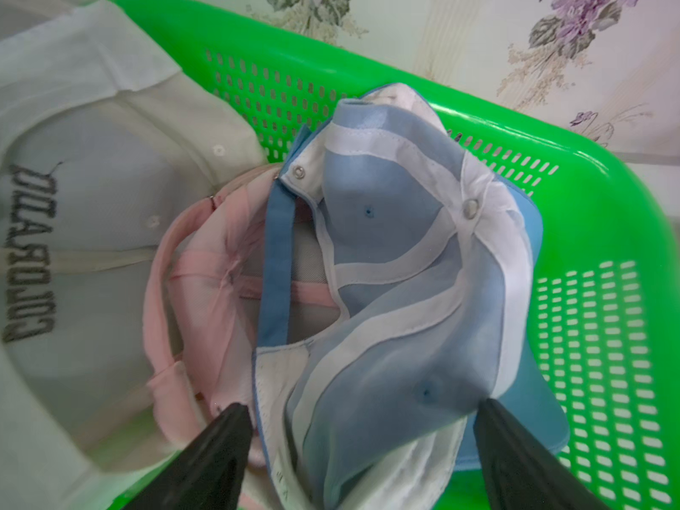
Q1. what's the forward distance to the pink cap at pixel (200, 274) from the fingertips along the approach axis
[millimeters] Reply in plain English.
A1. The forward offset of the pink cap at pixel (200, 274) from the gripper's fingertips along the approach axis is 68mm.

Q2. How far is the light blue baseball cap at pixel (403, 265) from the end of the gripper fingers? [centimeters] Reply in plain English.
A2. Distance from the claw tips to the light blue baseball cap at pixel (403, 265) is estimated at 7.5cm.

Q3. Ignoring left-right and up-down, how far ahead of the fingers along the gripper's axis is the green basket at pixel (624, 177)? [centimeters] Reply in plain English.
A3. In the gripper's forward direction, the gap from the tips to the green basket at pixel (624, 177) measures 12.8cm.

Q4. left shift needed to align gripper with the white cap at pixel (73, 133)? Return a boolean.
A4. True

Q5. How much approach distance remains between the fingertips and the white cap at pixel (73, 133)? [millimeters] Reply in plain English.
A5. The white cap at pixel (73, 133) lies ahead of the gripper tips, along the gripper axis, by 84mm.

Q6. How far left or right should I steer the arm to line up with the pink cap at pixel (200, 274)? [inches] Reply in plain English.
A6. To be in line with the pink cap at pixel (200, 274), the fingertips should slide 3.4in left.

